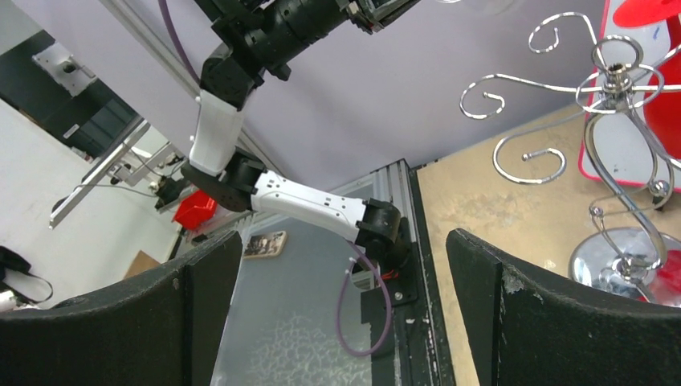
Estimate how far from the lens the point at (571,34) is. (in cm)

Roughly 66 cm from the viewpoint.

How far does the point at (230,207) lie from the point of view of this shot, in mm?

590 mm.

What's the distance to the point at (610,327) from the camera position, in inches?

The point at (610,327) sits about 2 in away.

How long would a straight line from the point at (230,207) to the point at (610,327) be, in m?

Straight line: 0.58 m.

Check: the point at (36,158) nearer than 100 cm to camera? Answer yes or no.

no

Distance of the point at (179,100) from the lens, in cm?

That's 89 cm.

